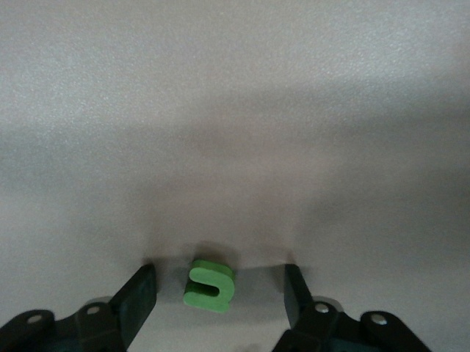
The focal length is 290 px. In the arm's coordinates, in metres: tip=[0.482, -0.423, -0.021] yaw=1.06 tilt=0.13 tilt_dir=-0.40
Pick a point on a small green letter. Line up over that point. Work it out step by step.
Small green letter: at (209, 285)
Spot straight below the gripper: (219, 286)
Gap right in the picture ~ -0.004 m
Gap up in the picture ~ 0.008 m
Picture right, in the arm's axes = (cos(yaw), sin(yaw)) = (cos(1.06), sin(1.06)) = (0.489, 0.872)
Picture up, in the arm's axes = (-sin(yaw), cos(yaw)) = (-0.872, 0.489)
Move = gap right * picture right + gap up * picture up = -0.004 * (0.489, 0.872) + 0.008 * (-0.872, 0.489) = (-0.009, 0.000) m
Target = tip + move = (0.482, -0.423) + (-0.009, 0.000) = (0.473, -0.423) m
Distance to move = sqrt((-0.009)**2 + 0.000**2) = 0.009 m
Already lined up (within 0.02 m)? 0.009 < 0.02, so yes
